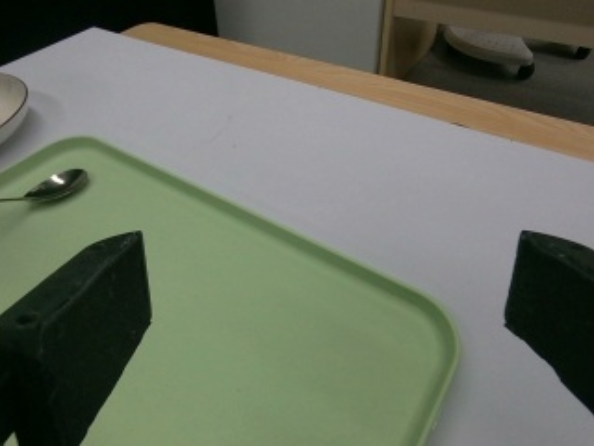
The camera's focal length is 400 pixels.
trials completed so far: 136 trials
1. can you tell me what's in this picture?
a green tray with a metal spoon on it sits on a white tabletop, with part of a bowl at the left and two dark gripper fingers in front.
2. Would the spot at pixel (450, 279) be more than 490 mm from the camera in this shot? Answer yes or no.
No.
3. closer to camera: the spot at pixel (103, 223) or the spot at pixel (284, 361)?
The spot at pixel (284, 361) is nearer.
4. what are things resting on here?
a white-topped table
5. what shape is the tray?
it looks like a rectangle with rounded corners.
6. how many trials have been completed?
136 trials
